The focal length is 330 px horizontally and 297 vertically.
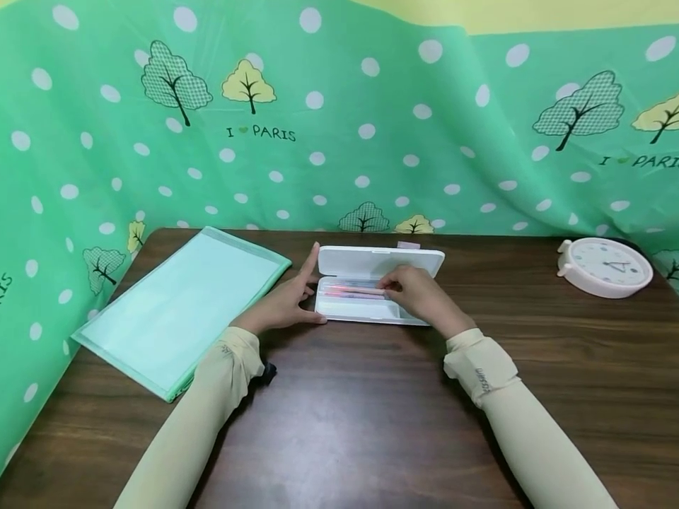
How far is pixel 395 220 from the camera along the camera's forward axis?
2.234 feet

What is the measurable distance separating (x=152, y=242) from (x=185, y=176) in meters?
0.201

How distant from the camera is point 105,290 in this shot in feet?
2.009

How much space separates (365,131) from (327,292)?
11.78 inches

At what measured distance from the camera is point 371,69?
43.7cm

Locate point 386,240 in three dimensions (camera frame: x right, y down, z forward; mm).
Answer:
(96, -33, 693)

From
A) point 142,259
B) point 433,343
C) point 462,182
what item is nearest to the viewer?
point 433,343

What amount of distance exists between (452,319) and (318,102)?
38.6 centimetres

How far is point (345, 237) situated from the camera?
27.80 inches

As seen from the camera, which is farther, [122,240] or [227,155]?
[122,240]

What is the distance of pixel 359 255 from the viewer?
57.5 cm

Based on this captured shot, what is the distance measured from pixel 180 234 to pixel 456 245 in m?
0.594

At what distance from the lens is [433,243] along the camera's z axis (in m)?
0.718

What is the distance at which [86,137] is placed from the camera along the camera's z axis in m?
0.480

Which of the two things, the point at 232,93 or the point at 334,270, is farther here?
the point at 334,270

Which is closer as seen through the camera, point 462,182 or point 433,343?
point 433,343

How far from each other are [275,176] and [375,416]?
0.458 m

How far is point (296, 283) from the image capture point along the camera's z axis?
0.511 metres

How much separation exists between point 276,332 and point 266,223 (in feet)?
0.894

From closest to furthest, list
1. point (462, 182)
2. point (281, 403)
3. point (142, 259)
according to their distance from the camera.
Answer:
point (281, 403) → point (462, 182) → point (142, 259)

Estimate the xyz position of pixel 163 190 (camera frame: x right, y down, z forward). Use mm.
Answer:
(-348, -142, 626)

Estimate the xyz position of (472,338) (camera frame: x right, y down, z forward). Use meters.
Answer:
(0.164, 0.115, 0.422)

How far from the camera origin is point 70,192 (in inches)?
18.90
